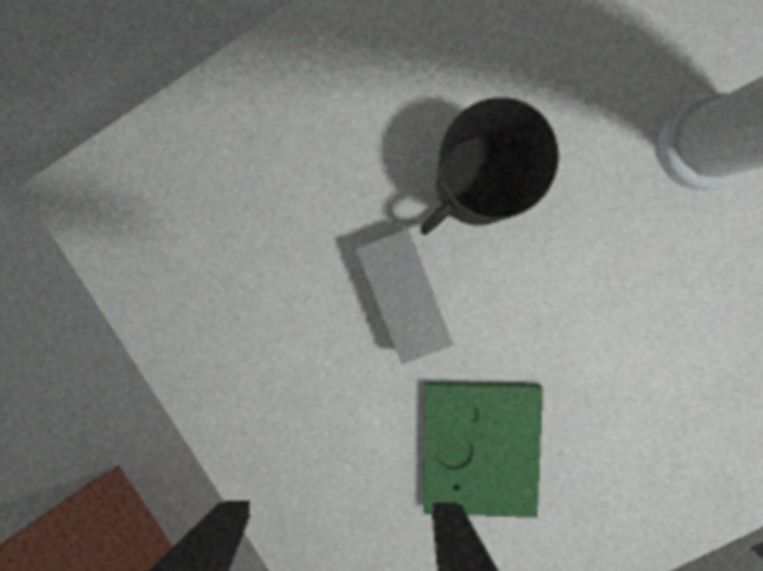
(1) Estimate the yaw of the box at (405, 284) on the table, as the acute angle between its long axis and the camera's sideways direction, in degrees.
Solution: 68
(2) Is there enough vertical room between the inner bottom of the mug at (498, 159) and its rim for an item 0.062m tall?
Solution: yep
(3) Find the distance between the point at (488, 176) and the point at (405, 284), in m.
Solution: 0.149
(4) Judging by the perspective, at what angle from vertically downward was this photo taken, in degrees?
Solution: 6
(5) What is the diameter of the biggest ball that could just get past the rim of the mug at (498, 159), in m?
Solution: 0.092
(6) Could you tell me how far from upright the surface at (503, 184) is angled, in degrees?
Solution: 90
